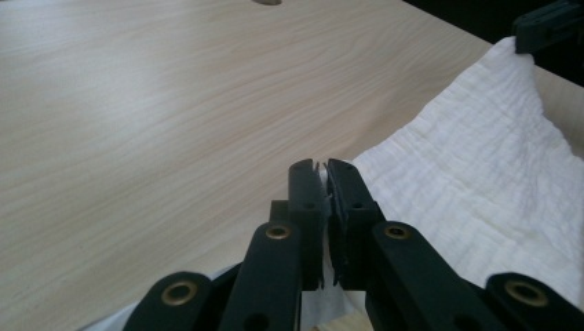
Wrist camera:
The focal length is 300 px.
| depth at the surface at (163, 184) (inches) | 7.6 |
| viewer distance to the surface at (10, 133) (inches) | 7.7 |
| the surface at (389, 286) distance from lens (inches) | 2.4 |
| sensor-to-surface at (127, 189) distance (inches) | 7.3 |
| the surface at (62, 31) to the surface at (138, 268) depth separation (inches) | 4.8 |
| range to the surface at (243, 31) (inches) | 13.6 |
